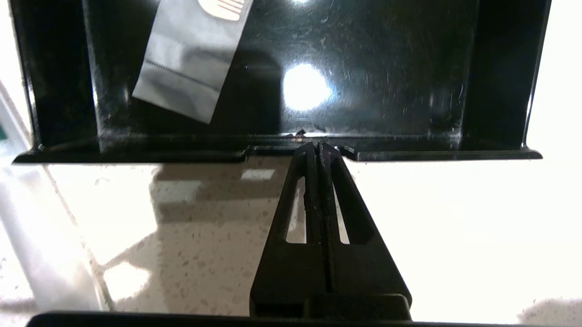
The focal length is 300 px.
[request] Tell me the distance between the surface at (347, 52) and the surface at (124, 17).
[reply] about 10.8cm
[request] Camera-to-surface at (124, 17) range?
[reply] about 13.7cm
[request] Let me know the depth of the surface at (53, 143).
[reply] about 11.8cm
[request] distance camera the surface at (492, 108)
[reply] about 14.6cm
